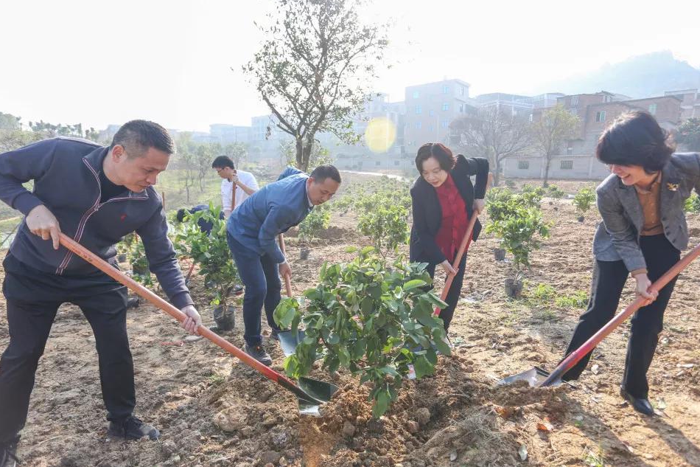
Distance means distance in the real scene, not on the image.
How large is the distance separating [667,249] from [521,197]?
7836mm

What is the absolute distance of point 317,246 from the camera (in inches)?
358

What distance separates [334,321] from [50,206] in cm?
158

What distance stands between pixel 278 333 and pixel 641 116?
2806 mm

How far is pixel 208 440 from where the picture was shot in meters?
2.49

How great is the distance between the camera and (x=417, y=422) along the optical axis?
8.07ft

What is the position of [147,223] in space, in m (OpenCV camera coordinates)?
(-1.18, -0.06, 2.48)

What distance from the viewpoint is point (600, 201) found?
246 centimetres

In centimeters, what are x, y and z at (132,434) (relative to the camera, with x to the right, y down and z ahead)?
(-134, 123, 256)

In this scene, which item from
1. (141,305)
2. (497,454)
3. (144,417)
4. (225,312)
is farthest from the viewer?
(141,305)

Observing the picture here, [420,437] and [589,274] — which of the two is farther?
[589,274]

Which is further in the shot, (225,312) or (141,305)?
(141,305)

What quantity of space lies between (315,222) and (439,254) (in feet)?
18.2

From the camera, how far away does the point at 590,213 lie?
13131mm

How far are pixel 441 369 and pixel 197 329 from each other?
174cm

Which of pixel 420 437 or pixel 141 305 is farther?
pixel 141 305

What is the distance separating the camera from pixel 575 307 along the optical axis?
179 inches

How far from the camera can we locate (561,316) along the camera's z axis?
4307mm

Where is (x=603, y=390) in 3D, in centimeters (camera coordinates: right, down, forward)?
(177, 109, 283)

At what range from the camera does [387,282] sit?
216 cm

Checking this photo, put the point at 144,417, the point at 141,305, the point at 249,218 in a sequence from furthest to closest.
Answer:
the point at 141,305 > the point at 249,218 > the point at 144,417

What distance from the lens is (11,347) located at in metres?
2.25

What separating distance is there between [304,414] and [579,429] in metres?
1.59
